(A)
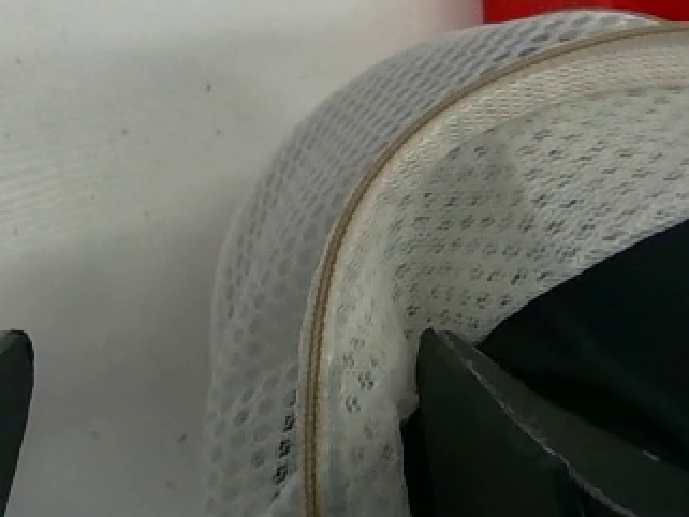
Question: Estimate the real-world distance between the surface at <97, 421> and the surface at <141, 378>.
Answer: 2.1 cm

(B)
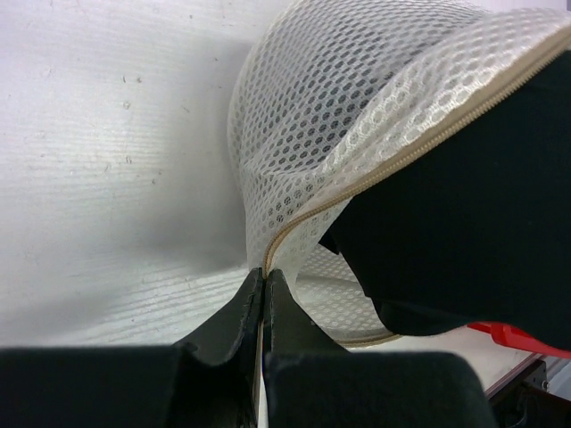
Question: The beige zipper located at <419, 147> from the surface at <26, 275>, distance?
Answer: 18.6 cm

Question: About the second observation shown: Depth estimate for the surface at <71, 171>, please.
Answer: 17.8 cm

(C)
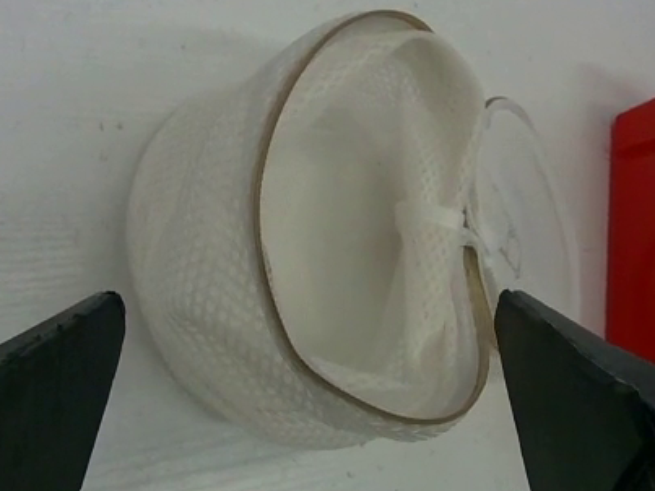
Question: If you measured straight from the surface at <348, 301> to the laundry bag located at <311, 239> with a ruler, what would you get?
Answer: 3.8 cm

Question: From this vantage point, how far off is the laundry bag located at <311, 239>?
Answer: 32.8 cm

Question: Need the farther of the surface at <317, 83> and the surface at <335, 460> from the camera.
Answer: The surface at <335, 460>

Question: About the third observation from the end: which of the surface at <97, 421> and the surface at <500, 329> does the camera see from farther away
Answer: The surface at <97, 421>

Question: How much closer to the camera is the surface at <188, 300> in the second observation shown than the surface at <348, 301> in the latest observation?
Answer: 11.6 cm

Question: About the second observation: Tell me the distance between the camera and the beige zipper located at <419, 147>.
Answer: 10.7 cm

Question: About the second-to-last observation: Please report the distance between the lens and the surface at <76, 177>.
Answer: 17.9 cm

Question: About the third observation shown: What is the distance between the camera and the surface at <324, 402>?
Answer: 19.9 cm

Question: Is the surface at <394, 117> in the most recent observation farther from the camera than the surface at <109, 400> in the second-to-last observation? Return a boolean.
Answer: True

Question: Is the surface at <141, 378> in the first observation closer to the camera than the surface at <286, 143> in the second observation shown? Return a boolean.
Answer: False

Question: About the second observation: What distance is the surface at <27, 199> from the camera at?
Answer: 16.7 cm

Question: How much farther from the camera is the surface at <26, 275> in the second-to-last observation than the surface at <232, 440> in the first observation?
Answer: 2.2 cm

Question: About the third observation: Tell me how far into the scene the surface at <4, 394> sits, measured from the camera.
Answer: 9.8 cm

